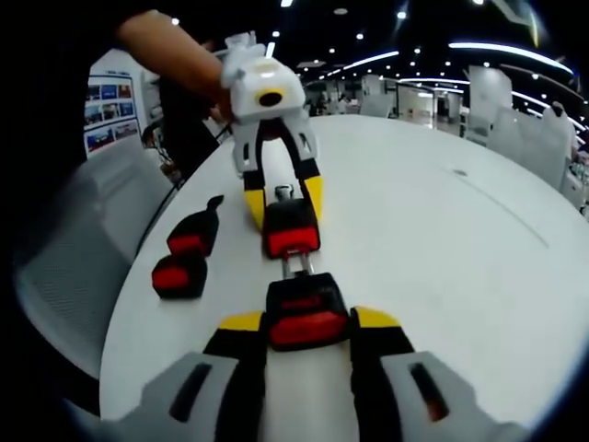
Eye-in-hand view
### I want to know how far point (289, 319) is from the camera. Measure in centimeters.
10.0 centimeters.

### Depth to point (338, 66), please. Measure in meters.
4.405 meters.

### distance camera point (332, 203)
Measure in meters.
0.254 meters.

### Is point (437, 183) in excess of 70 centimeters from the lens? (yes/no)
No.

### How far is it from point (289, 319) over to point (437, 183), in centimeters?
33.0 centimeters.

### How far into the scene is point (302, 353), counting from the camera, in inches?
4.2 inches.

